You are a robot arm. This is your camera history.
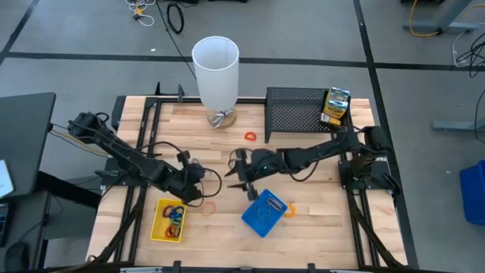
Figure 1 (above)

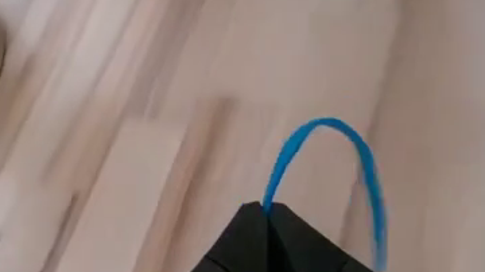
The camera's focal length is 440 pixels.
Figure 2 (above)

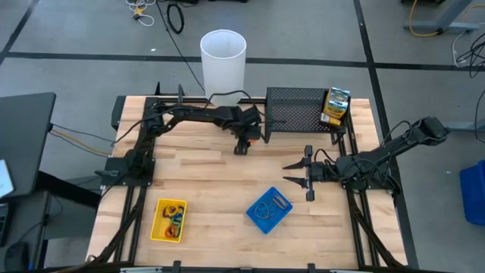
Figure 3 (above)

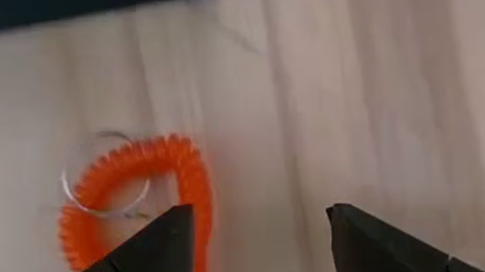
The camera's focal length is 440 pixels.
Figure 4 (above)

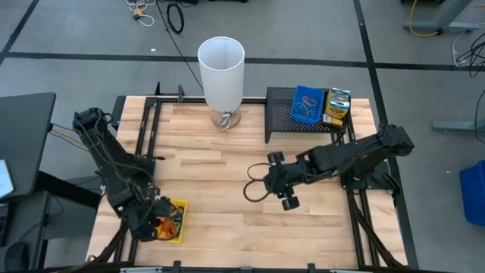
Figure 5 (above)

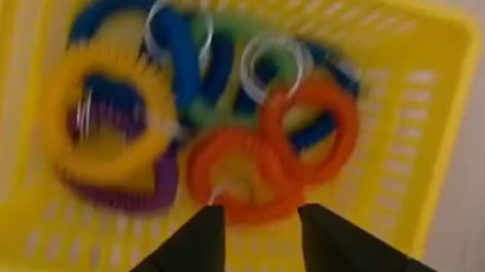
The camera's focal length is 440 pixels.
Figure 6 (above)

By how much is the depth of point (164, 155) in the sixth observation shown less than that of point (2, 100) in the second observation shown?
11.2 centimetres.
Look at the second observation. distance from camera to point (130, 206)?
Approx. 23.0 centimetres.
